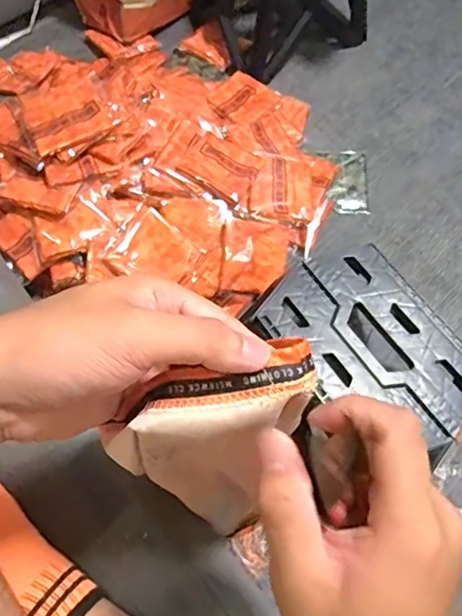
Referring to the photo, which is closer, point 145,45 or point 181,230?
point 181,230

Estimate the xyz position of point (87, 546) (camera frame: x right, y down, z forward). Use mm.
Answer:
(-111, 183, 417)

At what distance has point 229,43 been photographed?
1.09 m

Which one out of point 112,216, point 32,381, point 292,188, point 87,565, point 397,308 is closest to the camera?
point 32,381

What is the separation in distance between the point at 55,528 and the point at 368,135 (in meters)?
0.94

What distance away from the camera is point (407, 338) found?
26.11 inches

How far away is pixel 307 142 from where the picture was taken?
102.5 centimetres

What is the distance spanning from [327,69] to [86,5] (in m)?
0.56

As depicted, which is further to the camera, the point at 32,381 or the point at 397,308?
the point at 397,308

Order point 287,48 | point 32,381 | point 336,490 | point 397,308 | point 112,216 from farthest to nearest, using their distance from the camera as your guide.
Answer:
point 287,48 > point 112,216 > point 397,308 > point 336,490 > point 32,381

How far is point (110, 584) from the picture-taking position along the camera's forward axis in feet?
1.35

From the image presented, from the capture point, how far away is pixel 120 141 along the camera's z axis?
2.739ft

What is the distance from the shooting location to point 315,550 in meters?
0.21

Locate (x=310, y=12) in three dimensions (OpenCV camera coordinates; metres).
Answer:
(0.164, -0.609, 1.029)

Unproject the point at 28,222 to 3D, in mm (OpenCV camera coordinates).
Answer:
(-335, -142, 850)

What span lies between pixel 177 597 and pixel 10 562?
125 mm

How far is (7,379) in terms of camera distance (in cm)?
20.7

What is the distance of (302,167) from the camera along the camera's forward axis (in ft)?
3.17

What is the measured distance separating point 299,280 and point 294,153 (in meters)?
0.40

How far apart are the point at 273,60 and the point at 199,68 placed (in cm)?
16.0

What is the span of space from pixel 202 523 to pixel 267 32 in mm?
962

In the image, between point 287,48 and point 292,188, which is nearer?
point 292,188

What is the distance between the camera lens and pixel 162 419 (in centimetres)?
24.2
